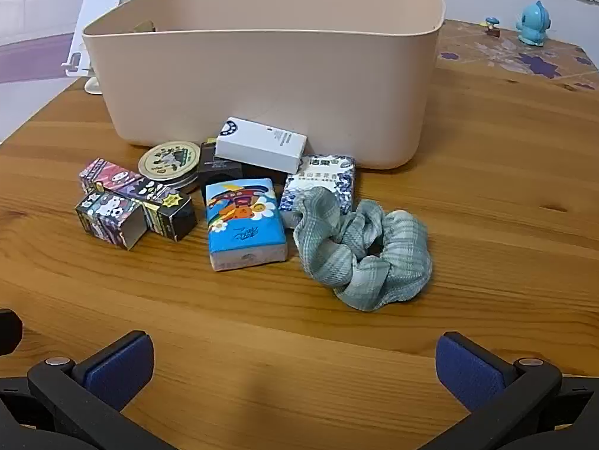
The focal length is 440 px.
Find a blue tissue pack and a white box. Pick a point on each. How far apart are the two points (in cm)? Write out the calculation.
Blue tissue pack: at (245, 224), depth ≈ 27.8 cm
White box: at (261, 145), depth ≈ 30.4 cm
Offset across the image ≈ 5.6 cm
Depth offset = 30.4 - 27.8 = 2.6 cm
Distance = √(offset across the image² + depth offset²) = √(5.6² + 2.6²) = 6.2 cm
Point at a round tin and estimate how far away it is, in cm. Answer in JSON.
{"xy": [170, 163], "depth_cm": 33.3}
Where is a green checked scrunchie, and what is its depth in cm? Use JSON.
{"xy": [363, 253], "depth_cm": 25.9}
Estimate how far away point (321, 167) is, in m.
0.32
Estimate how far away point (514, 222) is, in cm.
30.1
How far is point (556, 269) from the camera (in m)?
0.27
